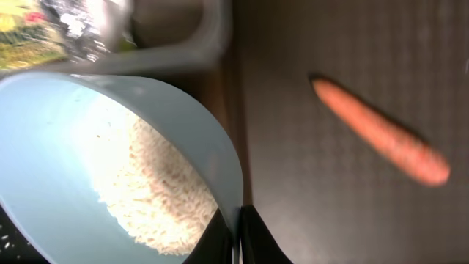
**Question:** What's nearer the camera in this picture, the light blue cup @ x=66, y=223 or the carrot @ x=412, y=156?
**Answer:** the light blue cup

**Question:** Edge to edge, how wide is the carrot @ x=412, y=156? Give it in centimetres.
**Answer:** about 2.7 centimetres

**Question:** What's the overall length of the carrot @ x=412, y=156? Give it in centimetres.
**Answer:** about 15.3 centimetres

